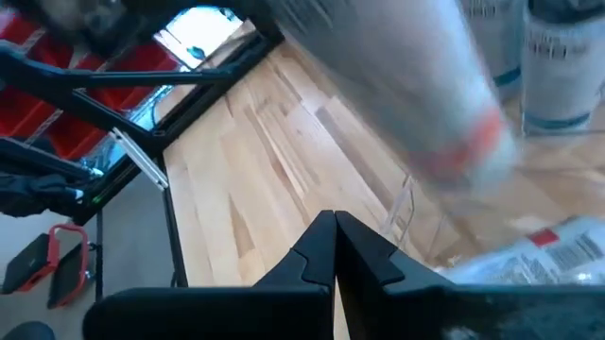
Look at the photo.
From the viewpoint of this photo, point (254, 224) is 460 mm away.
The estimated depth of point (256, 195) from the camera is 483 mm.
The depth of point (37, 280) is 2010 mm.
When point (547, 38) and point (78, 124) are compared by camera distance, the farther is point (78, 124).
